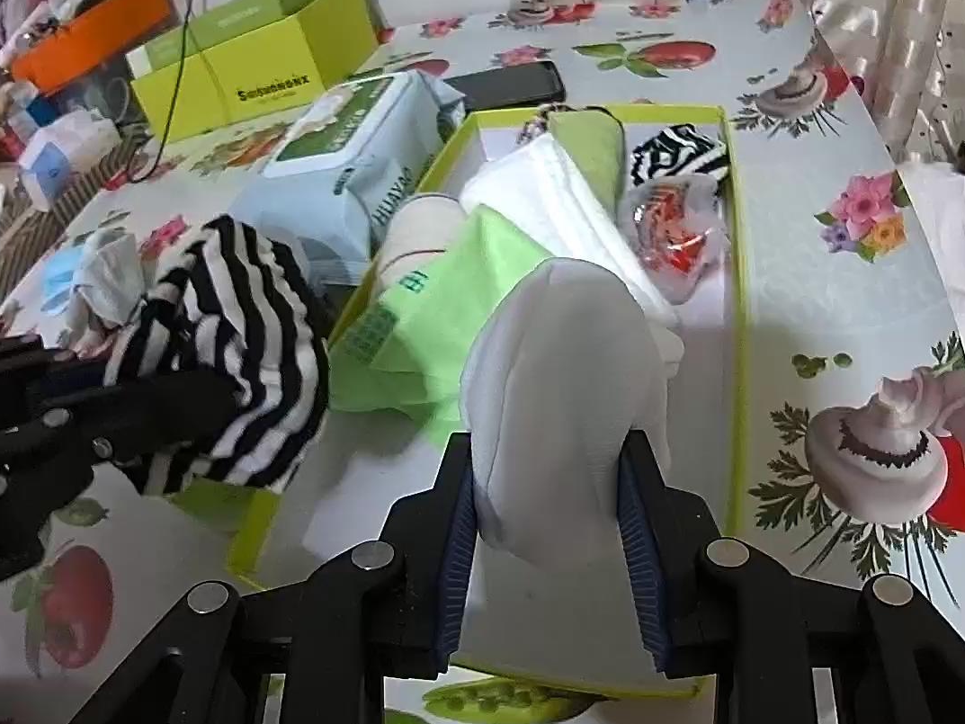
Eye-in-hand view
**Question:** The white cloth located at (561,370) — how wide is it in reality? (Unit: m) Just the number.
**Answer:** 0.043

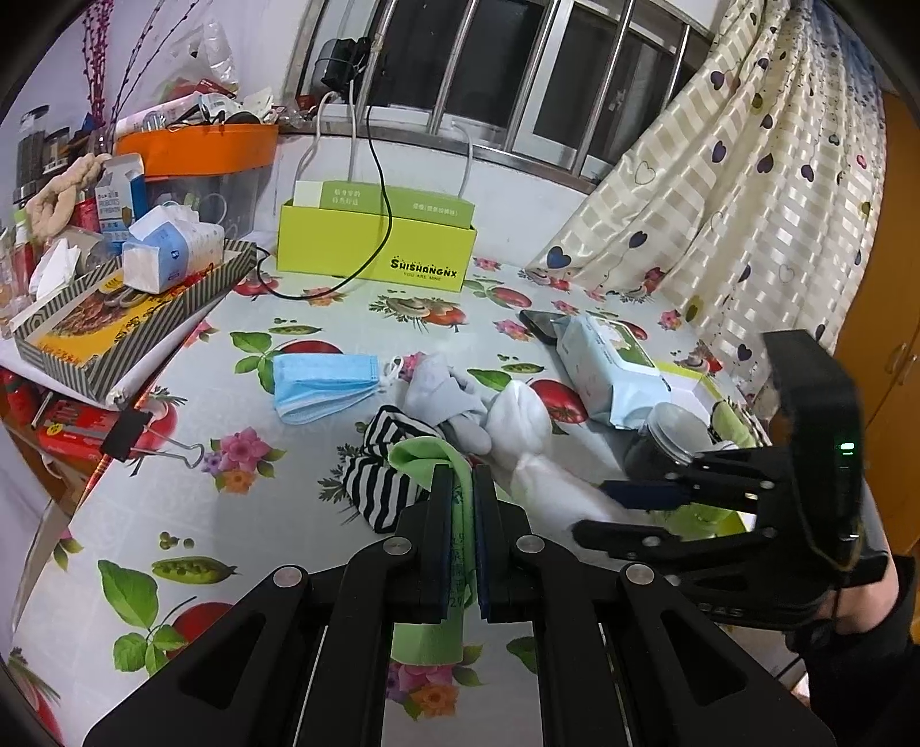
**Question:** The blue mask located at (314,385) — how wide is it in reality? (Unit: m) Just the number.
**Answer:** 0.044

